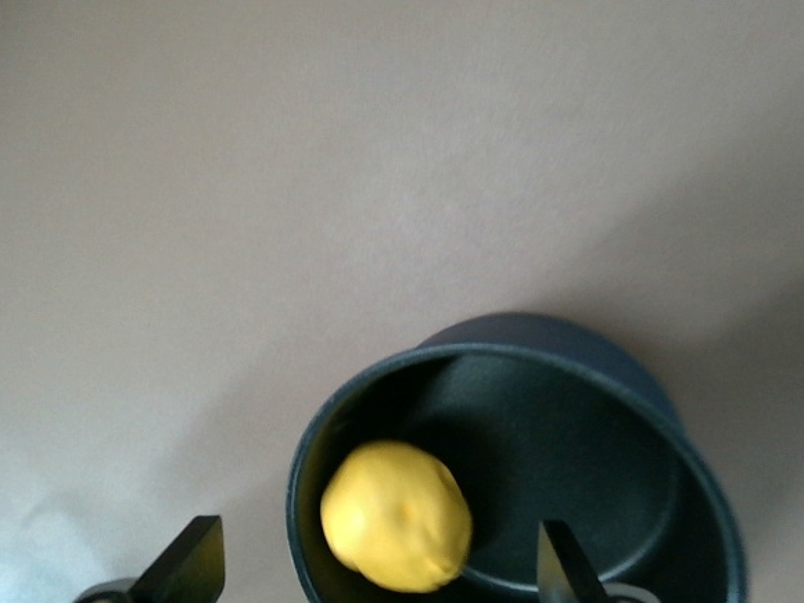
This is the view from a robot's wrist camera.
[request] The potato — how wide is it in reality?
[a] 70 mm [b] 35 mm [c] 50 mm
[reply] a
[request] Where along the depth axis is the potato, counting from the camera?
[a] 55 mm [b] 227 mm [c] 27 mm [d] 112 mm
[reply] b
